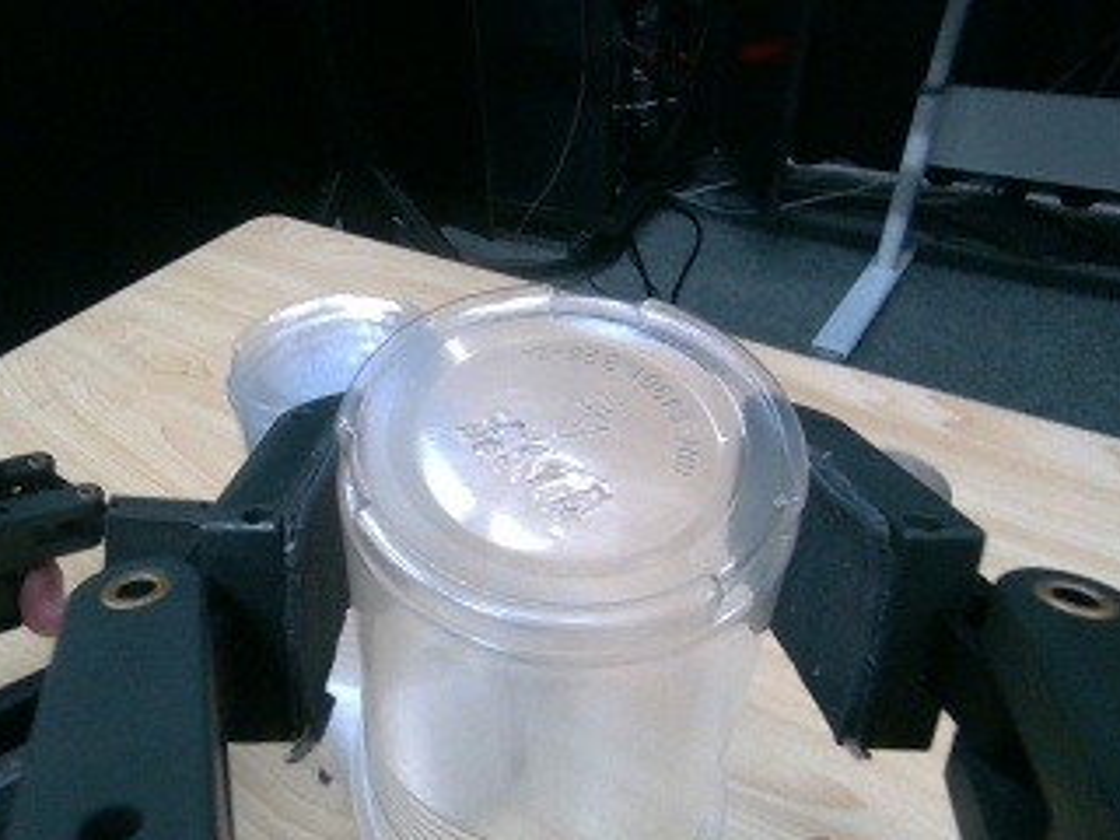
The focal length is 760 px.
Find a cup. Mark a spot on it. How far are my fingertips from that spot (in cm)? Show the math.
Where the fingertips would meet: pixel (535, 463), depth ~ 11.2 cm
Cup: pixel (302, 351), depth ~ 17.8 cm
Forward = object depth - fingertip depth = 17.8 - 11.2 = 6.6 cm
Right of the fingertips ~ -4.9 cm
Down from the fingertips ~ -2.2 cm
Distance = sqrt(forward**2 + right**2 + down**2) = sqrt(6.6**2 + (-4.9)**2 + (-2.2)**2) = 8.5 cm
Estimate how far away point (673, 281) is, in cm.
169.1
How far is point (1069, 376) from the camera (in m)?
1.323
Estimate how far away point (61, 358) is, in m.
0.531
